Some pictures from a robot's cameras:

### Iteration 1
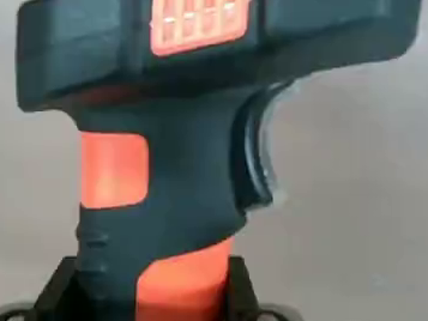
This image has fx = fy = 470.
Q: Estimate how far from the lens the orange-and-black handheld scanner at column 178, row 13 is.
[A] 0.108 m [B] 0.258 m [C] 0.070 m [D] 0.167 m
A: [A]
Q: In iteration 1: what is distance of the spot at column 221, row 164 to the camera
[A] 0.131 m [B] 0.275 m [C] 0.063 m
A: [A]

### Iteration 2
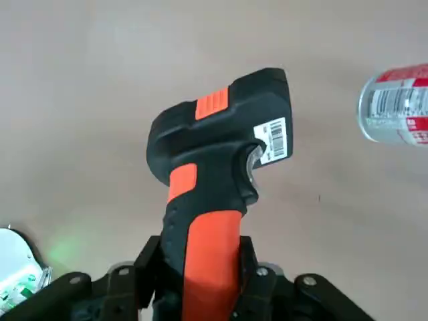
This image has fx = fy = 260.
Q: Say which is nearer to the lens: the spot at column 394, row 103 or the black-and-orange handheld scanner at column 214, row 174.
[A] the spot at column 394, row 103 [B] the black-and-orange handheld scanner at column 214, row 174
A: [B]
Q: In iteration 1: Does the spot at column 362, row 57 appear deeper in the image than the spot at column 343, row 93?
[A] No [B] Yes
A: [A]

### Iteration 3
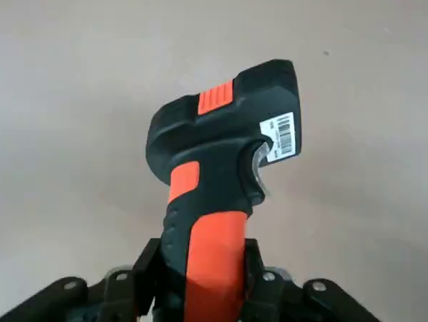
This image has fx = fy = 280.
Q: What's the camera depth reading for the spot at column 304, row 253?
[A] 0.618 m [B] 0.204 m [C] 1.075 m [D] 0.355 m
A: [D]
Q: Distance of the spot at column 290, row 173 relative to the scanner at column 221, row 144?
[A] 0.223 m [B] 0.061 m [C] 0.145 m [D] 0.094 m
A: [A]
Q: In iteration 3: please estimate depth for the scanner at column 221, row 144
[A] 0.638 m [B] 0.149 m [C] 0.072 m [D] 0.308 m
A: [B]
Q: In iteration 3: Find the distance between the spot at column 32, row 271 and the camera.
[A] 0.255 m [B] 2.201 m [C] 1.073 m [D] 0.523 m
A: [D]
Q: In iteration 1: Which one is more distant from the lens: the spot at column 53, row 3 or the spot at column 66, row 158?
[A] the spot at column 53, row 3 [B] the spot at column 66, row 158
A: [B]
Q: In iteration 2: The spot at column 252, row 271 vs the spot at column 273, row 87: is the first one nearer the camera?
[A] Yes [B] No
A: [A]
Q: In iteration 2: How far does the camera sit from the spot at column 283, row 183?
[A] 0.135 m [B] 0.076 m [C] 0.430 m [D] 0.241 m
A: [C]
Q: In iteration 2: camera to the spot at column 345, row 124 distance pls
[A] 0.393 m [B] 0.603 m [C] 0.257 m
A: [A]
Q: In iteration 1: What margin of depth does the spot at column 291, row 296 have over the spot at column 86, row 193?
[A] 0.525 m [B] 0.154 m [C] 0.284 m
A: [C]
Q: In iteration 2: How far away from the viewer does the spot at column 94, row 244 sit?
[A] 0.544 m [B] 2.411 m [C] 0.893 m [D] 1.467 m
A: [A]
